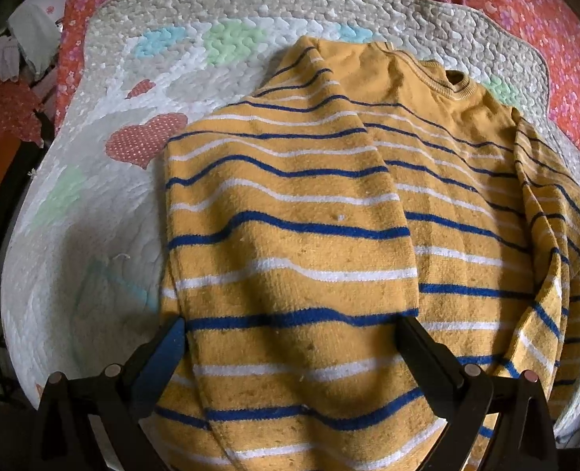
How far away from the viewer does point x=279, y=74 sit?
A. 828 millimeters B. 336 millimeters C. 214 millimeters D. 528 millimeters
C
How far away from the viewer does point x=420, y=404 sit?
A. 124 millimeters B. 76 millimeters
B
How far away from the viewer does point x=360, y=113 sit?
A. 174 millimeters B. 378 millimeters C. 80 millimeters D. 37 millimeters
A
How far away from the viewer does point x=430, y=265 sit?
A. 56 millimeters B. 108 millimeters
B
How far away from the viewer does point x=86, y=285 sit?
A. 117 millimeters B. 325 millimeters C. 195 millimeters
A
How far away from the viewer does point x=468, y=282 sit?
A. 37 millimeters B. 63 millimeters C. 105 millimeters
C
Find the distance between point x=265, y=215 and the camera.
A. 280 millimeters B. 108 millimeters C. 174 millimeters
B
